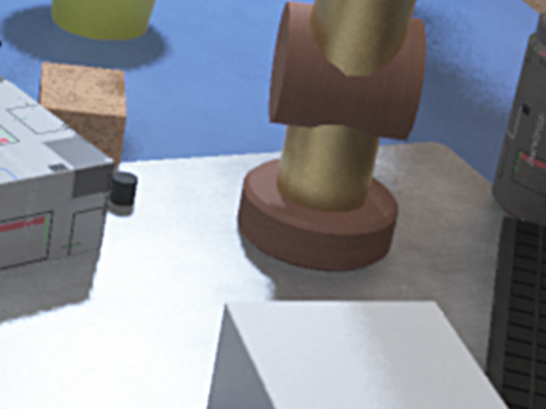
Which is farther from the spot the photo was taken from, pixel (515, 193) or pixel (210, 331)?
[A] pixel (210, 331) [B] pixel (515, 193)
[B]
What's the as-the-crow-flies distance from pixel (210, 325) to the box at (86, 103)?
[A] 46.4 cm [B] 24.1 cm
[B]
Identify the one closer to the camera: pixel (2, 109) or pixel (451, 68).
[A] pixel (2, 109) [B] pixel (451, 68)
[A]
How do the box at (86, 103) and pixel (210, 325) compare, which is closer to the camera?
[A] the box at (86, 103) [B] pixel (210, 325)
[B]
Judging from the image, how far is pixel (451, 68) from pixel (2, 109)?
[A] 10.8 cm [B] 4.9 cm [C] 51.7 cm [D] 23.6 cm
[C]
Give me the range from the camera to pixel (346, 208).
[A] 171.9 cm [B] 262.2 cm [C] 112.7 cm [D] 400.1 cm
[C]
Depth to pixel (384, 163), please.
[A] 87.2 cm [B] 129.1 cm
[B]
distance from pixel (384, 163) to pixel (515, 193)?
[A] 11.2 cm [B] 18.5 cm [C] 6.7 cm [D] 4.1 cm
[A]
